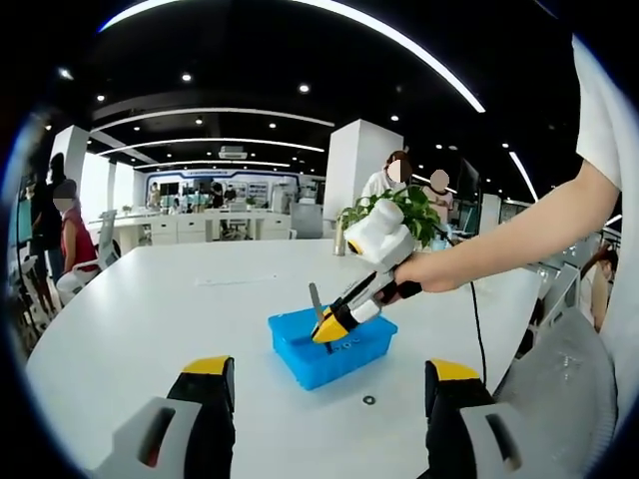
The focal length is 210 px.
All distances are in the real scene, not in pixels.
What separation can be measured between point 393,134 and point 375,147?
0.449 meters

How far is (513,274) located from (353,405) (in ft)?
4.170

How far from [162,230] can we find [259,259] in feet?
6.960

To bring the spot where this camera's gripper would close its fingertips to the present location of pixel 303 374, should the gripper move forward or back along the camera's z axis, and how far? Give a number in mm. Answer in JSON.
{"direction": "forward", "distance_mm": 109}

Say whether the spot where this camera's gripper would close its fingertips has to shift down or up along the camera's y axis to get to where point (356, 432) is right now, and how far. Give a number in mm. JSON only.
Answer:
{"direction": "down", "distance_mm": 133}

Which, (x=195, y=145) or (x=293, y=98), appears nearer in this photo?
(x=293, y=98)

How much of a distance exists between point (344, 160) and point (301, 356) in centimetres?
326.8

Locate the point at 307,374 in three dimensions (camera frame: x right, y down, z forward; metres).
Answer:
(-0.031, 0.134, 0.218)

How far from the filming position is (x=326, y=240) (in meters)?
1.277

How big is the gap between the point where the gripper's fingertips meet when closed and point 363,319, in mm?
134

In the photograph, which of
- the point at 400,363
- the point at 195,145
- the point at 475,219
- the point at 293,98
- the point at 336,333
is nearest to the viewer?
the point at 336,333

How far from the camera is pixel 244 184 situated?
4508mm

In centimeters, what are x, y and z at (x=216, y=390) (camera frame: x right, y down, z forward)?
(-4.8, 5.3, 6.4)

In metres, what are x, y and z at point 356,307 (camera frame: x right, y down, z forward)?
(0.028, 0.057, 0.244)

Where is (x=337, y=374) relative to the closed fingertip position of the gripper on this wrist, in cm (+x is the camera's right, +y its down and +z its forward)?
(0.3, 9.7, 13.9)

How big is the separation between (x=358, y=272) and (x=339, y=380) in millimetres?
495

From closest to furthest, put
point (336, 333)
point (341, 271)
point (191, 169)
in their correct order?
point (336, 333) < point (341, 271) < point (191, 169)

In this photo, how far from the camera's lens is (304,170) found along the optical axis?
4.798 metres

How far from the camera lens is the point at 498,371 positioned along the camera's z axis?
0.245 metres

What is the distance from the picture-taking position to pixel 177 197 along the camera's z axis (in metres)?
3.727

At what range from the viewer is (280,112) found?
2.800 metres

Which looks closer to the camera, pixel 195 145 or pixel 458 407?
pixel 458 407

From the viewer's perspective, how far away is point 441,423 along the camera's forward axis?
0.060 metres

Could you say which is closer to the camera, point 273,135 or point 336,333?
point 336,333

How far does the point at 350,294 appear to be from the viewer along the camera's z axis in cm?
29.0

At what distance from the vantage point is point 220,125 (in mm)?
3068

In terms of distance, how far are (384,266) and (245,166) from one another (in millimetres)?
5427
